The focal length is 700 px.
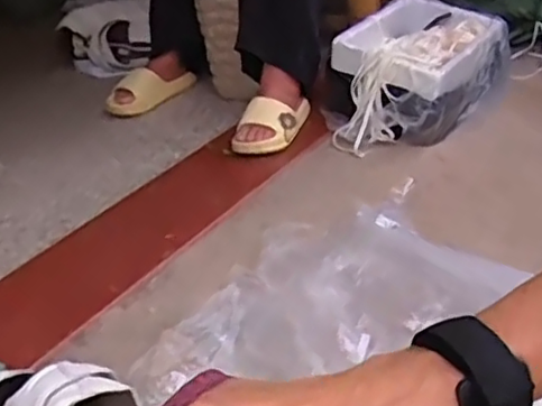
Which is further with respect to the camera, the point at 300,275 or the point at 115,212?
the point at 115,212

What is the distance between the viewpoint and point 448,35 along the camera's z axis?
1440 mm

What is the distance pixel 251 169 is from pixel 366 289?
38.3cm

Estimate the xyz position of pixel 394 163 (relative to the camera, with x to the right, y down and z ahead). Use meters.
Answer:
(0.233, -0.075, 1.291)

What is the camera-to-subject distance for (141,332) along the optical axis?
3.416 feet

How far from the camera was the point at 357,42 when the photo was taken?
1.370 metres

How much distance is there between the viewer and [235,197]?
1240 mm

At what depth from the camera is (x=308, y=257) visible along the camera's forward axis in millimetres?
1083

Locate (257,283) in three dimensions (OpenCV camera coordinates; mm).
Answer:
(-17, 119, 1064)

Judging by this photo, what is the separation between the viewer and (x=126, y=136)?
5.076 feet

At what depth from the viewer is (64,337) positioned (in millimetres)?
1040

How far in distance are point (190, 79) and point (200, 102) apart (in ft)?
0.253

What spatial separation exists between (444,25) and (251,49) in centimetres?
42.6

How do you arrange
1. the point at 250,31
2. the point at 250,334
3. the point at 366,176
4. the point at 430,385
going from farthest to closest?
the point at 250,31 > the point at 366,176 > the point at 250,334 > the point at 430,385

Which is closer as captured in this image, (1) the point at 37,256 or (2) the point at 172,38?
(1) the point at 37,256

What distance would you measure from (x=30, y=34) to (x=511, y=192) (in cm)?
188.1

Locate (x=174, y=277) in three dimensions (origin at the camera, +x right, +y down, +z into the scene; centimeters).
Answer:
(-14.7, 11.5, 112.8)

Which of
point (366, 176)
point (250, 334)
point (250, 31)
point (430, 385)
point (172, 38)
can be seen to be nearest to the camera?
point (430, 385)

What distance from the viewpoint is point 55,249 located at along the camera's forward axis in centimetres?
118.3

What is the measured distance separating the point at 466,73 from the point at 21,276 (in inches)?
34.43

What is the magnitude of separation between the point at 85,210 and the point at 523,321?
3.514 feet

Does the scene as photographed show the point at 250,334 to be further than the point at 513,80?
No

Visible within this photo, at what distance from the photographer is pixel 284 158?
1.343 meters
